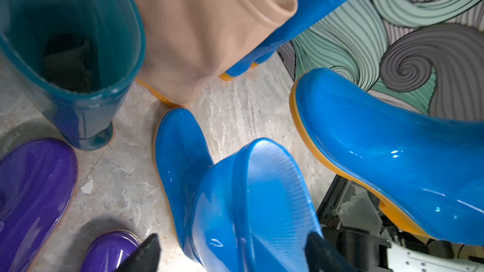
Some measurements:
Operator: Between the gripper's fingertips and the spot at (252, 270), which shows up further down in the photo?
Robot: The spot at (252, 270).
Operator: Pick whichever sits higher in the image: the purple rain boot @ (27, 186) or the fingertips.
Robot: The purple rain boot @ (27, 186).
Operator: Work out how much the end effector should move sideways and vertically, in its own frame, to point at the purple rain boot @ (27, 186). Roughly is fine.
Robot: Left by 24 centimeters, down by 6 centimeters.
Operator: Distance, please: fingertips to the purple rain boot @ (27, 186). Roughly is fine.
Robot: 27 centimeters.
